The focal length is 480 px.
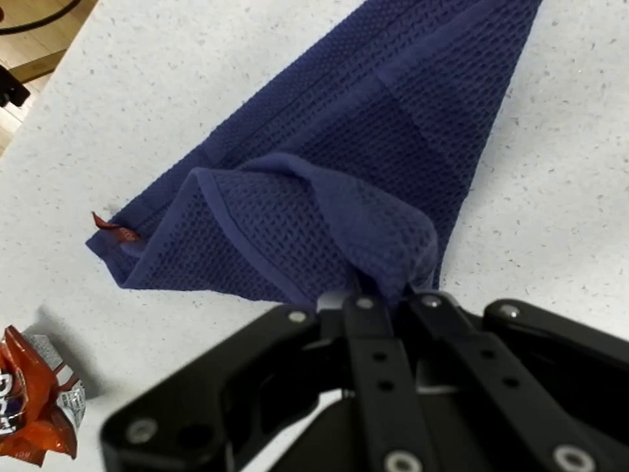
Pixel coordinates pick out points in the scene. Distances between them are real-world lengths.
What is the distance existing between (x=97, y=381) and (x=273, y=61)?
342 mm

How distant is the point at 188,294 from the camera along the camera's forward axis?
36.5 cm

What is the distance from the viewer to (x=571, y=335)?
4.46 inches

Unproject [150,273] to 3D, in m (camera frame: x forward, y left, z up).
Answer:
(0.295, 0.103, -0.023)

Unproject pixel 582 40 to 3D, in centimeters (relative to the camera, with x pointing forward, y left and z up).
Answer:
(24.7, -13.3, 9.8)

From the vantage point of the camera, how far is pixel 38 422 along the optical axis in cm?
36.9

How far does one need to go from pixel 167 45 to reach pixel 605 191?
265 millimetres

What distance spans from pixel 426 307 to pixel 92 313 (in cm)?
34.1

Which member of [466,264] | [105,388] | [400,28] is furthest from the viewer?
[105,388]

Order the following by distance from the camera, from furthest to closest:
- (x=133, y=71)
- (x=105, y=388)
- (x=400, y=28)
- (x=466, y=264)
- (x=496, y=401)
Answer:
(x=105, y=388), (x=466, y=264), (x=133, y=71), (x=400, y=28), (x=496, y=401)

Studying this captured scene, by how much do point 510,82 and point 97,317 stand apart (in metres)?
0.348

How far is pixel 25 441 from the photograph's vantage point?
41.1 cm

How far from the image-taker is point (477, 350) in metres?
0.100

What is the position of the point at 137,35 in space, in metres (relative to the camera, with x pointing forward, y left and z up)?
(0.262, 0.099, 0.113)

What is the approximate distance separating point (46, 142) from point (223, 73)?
0.133 meters

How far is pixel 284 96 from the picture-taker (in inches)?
10.41

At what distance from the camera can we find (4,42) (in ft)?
3.651

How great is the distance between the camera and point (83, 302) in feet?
1.255

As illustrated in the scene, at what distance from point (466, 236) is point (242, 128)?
0.158 metres

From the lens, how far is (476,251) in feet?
1.050

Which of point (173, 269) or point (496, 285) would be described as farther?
point (496, 285)

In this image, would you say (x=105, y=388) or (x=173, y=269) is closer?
(x=173, y=269)

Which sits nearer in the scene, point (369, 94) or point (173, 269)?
point (369, 94)
